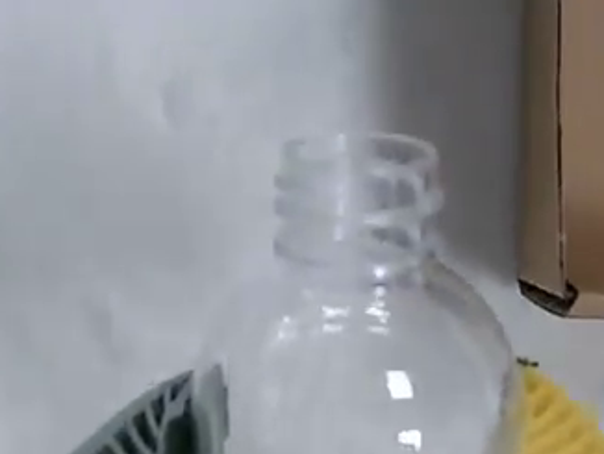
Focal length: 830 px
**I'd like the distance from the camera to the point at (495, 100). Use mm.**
Approx. 202 mm.

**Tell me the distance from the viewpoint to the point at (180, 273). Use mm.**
Approx. 207 mm.

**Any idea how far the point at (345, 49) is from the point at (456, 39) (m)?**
Approx. 0.027 m.

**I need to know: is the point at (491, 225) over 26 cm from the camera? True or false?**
False.

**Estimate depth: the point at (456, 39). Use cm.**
Approx. 20.2 cm.

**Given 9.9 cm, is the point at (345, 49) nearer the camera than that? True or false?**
False.

